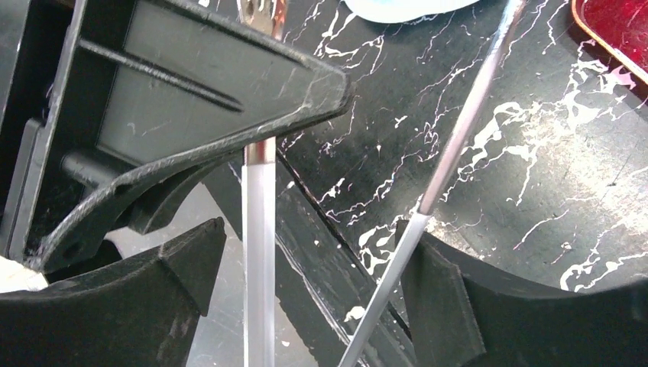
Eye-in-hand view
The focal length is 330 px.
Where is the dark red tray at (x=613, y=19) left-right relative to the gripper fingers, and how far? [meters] Looks like 0.234 meters to the right.
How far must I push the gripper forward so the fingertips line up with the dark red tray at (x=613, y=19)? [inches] Approx. 7.0 inches.
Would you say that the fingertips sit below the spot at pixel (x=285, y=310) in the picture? No.
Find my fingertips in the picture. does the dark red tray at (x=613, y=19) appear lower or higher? The dark red tray at (x=613, y=19) is higher in the picture.
